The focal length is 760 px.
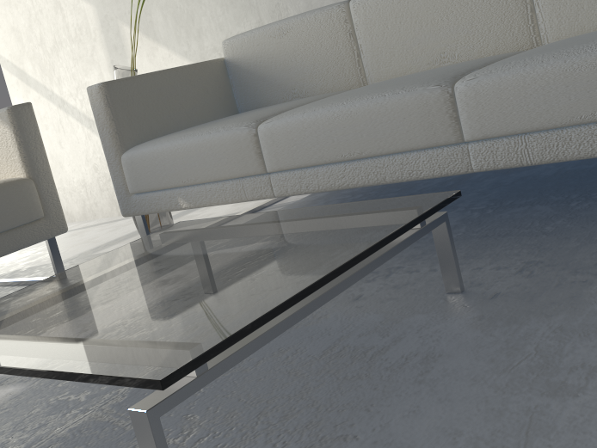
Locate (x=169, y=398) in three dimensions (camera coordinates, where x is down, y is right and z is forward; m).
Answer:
(0.19, -0.14, 0.85)

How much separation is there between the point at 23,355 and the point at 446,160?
1.07 meters

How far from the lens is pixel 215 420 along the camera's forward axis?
1.14 m

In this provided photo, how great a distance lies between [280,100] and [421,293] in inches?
54.0

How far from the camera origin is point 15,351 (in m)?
1.04

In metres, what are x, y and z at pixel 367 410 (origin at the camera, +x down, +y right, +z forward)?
(0.25, 0.09, 1.06)

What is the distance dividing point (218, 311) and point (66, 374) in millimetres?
208

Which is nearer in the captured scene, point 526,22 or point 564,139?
point 564,139

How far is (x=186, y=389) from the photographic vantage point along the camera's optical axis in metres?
0.87

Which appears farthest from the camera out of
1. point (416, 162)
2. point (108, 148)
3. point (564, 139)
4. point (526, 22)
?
point (108, 148)

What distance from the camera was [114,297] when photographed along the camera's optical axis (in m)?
1.22

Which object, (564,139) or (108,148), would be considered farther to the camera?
(108,148)

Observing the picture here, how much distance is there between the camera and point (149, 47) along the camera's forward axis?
3311mm

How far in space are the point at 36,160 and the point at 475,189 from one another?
136cm

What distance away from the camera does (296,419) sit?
108 centimetres

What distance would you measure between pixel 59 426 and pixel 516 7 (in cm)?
164

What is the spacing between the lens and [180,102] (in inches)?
102

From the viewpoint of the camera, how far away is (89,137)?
146 inches

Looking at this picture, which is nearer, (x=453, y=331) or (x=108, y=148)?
(x=453, y=331)

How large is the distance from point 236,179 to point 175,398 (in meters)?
1.32

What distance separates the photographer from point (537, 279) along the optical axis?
4.64 ft

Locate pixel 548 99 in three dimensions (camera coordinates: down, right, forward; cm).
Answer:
(-25, 50, 157)

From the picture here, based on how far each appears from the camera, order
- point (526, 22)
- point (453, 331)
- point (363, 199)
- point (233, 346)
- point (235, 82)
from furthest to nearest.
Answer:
point (235, 82), point (363, 199), point (526, 22), point (453, 331), point (233, 346)
